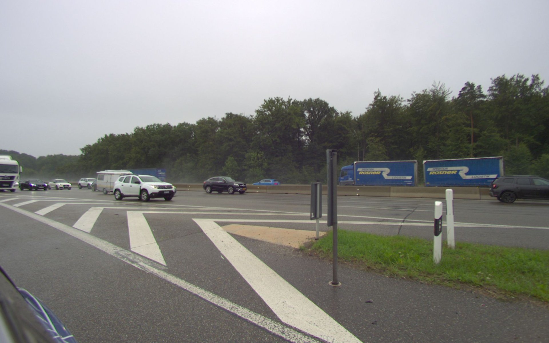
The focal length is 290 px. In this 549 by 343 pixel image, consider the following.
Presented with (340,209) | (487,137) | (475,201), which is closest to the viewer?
(340,209)

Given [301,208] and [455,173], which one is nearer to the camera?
[301,208]

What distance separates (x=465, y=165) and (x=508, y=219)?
28952mm

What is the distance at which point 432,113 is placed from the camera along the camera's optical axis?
251ft

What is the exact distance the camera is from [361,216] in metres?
9.56

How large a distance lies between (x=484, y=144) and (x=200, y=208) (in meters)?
69.5

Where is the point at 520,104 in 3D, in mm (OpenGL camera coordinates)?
(57708, 14753, -65856)

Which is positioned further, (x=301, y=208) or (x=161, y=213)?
(x=301, y=208)

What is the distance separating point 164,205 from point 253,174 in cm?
6497

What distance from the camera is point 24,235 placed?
23.2 feet

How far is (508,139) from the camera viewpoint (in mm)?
69420

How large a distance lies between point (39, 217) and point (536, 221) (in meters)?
15.9

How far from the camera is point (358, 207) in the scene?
44.1ft

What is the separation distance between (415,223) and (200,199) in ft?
48.0

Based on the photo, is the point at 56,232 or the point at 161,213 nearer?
the point at 56,232

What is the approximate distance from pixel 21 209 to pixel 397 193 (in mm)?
23822

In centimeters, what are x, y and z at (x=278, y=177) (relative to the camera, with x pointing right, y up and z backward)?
(217, -178, -7837)

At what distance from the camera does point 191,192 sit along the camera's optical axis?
35051mm

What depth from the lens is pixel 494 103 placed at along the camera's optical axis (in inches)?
3059

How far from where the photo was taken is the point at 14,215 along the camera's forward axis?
10.8 m

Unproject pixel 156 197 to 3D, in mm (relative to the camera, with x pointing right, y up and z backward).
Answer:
(-7141, -1681, -17969)

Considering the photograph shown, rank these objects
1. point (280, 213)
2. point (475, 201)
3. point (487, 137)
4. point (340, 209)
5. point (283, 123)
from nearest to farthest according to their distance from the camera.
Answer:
point (280, 213) → point (340, 209) → point (475, 201) → point (487, 137) → point (283, 123)

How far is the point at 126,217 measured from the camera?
9.39 metres
